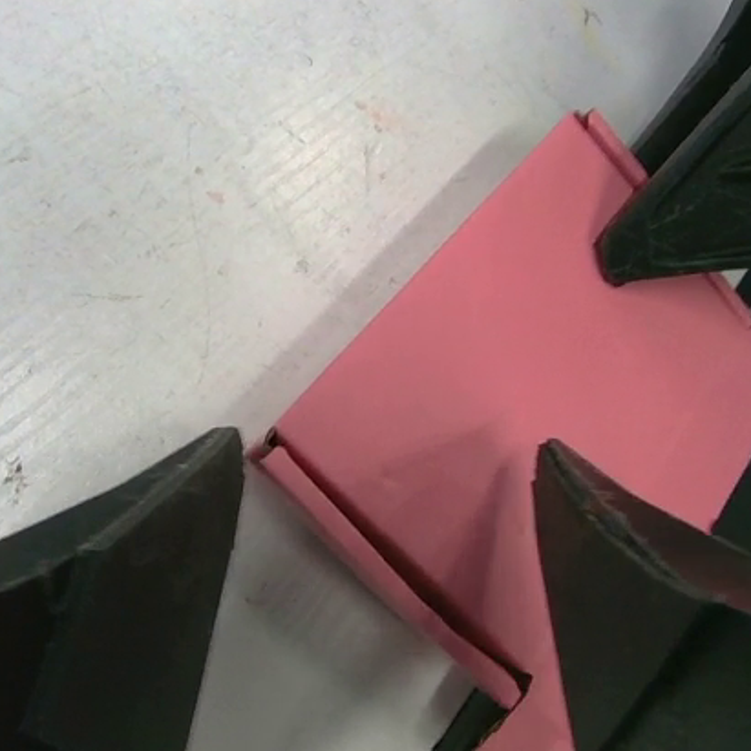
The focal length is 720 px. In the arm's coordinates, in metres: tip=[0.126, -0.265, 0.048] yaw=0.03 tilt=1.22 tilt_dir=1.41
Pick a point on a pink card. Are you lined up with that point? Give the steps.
Pink card: at (508, 349)
Where the gripper would land, going straight down: (373, 455)
Offset right in the picture ≈ 0.032 m
Offset up in the picture ≈ 0.026 m
Picture right, in the arm's axes = (cos(yaw), sin(yaw)) = (cos(0.03), sin(0.03)) = (1.000, 0.030)
Picture up, in the arm's axes = (-sin(yaw), cos(yaw)) = (-0.030, 1.000)
Move = offset right * picture right + offset up * picture up = 0.032 * (1.000, 0.030) + 0.026 * (-0.030, 1.000) = (0.031, 0.027) m
Goal = tip + move = (0.126, -0.265) + (0.031, 0.027) = (0.157, -0.238) m
Distance to move = sqrt(0.031^2 + 0.027^2) = 0.041 m
Lined up (within 0.02 m)? 0.041 >= 0.02, so no
